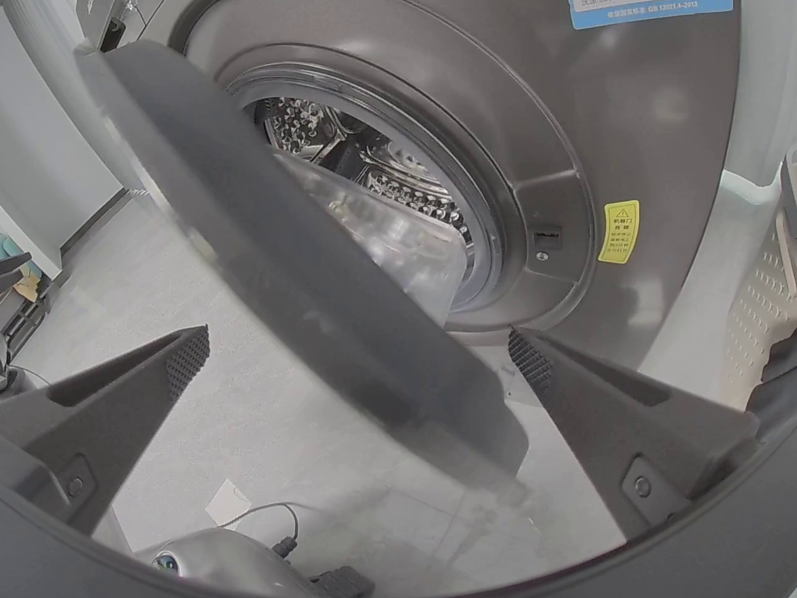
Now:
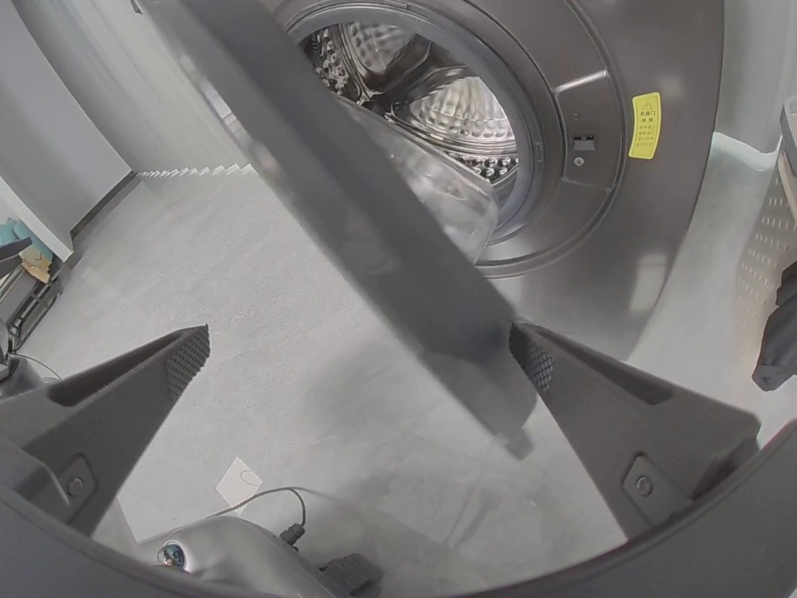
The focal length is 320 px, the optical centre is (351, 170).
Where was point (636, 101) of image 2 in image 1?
[609, 208]
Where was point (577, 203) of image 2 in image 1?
[543, 290]
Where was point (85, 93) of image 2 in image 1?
[77, 110]
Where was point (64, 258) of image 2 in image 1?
[52, 276]
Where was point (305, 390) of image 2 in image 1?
[282, 430]
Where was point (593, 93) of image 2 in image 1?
[558, 192]
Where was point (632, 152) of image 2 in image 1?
[602, 257]
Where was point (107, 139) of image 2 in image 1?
[98, 156]
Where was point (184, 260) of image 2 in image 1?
[169, 286]
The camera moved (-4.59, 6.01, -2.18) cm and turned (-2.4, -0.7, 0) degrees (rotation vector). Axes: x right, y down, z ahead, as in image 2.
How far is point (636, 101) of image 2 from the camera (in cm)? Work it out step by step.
Match in image 1: (609, 208)
Lens distortion: too large to triangulate
Depth by eye ~ 17.0 cm
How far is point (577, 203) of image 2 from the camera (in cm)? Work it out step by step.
Match in image 1: (543, 290)
Lens distortion: too large to triangulate
Depth by eye ~ 25.7 cm
